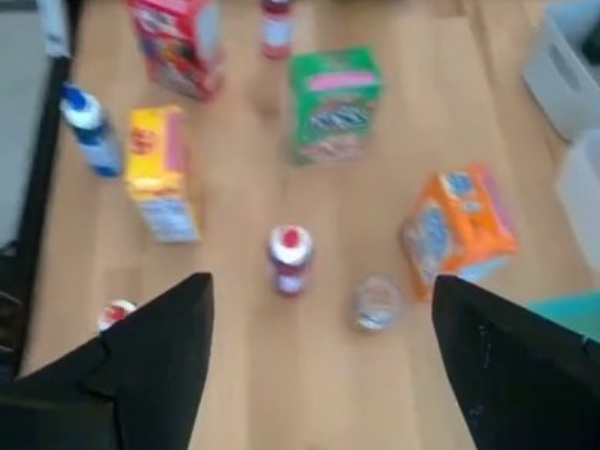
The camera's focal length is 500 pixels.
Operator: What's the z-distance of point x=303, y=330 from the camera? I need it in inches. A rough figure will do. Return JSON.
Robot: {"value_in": 18}
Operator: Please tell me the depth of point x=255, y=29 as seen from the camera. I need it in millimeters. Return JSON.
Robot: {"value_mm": 590}
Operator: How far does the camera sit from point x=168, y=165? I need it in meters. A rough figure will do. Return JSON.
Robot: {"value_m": 0.37}
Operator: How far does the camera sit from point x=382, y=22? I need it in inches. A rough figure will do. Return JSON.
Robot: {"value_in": 24}
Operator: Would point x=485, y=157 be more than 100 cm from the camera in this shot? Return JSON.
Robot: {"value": false}
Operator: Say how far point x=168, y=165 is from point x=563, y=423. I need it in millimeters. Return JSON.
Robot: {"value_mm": 334}
